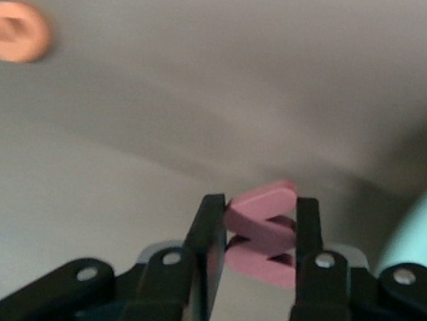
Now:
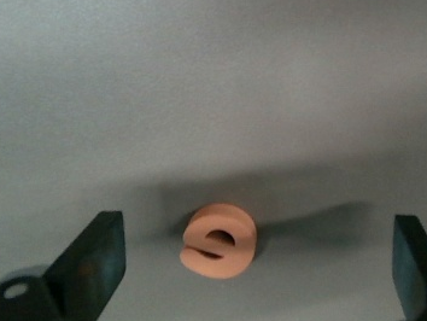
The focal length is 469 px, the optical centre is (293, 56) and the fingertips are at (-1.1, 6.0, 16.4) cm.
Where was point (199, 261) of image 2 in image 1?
out of view
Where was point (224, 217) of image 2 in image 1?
[27, 16]
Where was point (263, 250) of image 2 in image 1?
[40, 61]
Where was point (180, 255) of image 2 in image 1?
out of view
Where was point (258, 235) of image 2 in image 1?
[47, 48]
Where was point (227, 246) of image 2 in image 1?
[14, 36]
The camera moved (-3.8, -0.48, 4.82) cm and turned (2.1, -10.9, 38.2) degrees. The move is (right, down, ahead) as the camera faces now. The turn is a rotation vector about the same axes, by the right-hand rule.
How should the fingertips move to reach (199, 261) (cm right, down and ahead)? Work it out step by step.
In image 1: out of view, so can't triangulate
Depth by eye: about 16.2 cm
Right of the camera = (x - centre x) * depth / focal length = (199 - 293) * 16.2 / 469 = -3.2 cm
Down from the camera = (y - centre y) * depth / focal length = (261 - 56) * 16.2 / 469 = 7.1 cm
Offset = (right, down, depth) - fingertips = (-3.2, 7.1, 16.2) - (-1.1, 6.0, 16.4) = (-2.1, 1.1, -0.2) cm
Between the fingers? maybe
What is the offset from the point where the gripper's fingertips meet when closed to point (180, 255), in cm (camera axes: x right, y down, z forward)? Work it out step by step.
In image 1: out of view, so can't triangulate
Depth by eye: about 16.2 cm
Right of the camera = (x - centre x) * depth / focal length = (180 - 293) * 16.2 / 469 = -3.9 cm
Down from the camera = (y - centre y) * depth / focal length = (255 - 56) * 16.2 / 469 = 6.9 cm
Offset = (right, down, depth) - fingertips = (-3.9, 6.9, 16.2) - (-1.1, 6.0, 16.4) = (-2.8, 0.9, -0.2) cm
Between the fingers? maybe
